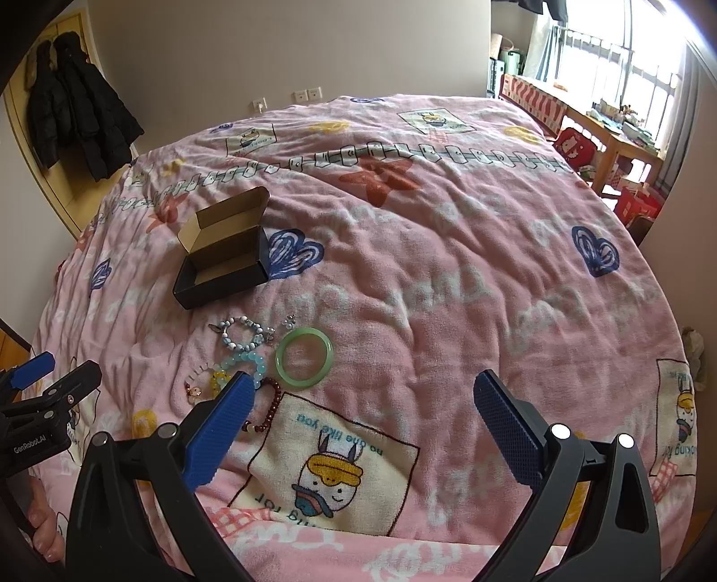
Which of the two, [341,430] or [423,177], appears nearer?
[341,430]

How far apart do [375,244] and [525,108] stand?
1733 mm

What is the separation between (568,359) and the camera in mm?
270

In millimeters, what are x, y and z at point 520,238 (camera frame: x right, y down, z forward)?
(255, -91, 382)

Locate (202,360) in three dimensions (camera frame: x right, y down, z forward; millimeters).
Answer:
(-217, 89, 327)

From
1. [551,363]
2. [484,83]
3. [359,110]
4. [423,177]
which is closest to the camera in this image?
[551,363]

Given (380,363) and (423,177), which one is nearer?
(380,363)

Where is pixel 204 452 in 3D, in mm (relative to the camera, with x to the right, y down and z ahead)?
(-49, 49, 66)

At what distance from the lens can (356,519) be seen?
0.692 feet

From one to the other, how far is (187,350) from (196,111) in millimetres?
2001

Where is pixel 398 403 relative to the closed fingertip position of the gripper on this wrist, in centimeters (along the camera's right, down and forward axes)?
(4.0, 8.0, 15.4)

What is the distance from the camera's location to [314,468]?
246mm

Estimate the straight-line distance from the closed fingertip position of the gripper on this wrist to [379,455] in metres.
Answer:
0.186

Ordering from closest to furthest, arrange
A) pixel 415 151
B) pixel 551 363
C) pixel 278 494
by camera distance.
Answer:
1. pixel 278 494
2. pixel 551 363
3. pixel 415 151

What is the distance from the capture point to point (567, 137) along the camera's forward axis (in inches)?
40.61

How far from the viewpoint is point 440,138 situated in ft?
1.912

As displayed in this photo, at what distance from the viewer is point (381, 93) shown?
4.757 feet

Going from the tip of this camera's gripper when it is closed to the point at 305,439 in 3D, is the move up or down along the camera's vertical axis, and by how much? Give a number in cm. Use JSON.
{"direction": "down", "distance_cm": 11.7}

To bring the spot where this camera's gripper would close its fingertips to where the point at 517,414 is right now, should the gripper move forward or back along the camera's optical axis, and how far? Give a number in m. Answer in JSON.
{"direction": "back", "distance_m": 0.054}

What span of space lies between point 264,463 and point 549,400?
1.075 feet

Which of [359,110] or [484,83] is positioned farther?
[484,83]

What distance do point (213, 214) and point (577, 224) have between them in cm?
71.1

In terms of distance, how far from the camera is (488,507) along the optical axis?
0.205 meters

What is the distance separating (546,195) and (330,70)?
161.7cm

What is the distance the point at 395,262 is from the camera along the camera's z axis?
382 mm

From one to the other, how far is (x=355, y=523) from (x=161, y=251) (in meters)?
0.583

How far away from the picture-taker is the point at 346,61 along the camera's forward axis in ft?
4.150
